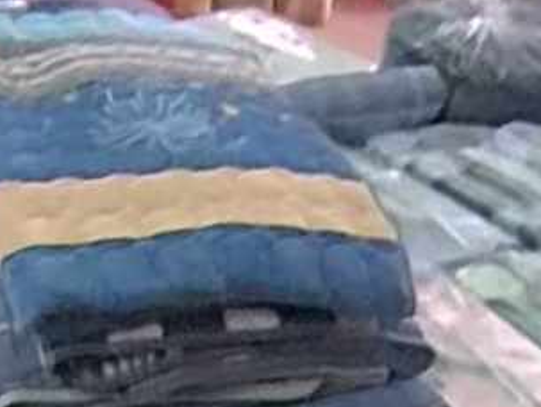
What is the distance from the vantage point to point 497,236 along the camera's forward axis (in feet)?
7.372

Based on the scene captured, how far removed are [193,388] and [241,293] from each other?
0.413ft

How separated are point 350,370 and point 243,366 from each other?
154 millimetres

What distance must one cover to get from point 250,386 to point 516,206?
1020mm

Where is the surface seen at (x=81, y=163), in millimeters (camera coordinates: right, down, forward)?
(-251, -53, 1485)

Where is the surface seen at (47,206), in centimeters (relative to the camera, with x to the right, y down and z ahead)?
(-27.1, 0.3, 136.3)

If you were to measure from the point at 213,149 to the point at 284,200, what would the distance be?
13.8 cm

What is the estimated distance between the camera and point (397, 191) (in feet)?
8.440

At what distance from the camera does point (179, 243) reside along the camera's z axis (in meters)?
1.351

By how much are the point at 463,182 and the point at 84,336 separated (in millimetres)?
1352

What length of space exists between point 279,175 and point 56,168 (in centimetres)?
29.3

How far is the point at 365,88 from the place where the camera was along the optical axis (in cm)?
286.1

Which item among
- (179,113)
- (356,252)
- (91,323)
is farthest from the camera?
(179,113)

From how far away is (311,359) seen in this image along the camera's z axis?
143.7 cm

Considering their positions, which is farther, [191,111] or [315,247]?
[191,111]

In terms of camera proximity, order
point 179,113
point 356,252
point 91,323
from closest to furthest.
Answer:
1. point 91,323
2. point 356,252
3. point 179,113

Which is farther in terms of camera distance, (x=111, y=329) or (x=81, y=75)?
(x=81, y=75)

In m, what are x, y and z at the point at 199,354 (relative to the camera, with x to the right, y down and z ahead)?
(-0.086, 0.180, 1.359)

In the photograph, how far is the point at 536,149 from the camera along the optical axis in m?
2.739

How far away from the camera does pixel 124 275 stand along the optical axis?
1313 millimetres

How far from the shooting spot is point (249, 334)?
4.543ft

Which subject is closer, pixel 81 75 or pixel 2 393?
pixel 2 393

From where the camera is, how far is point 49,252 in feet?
4.295
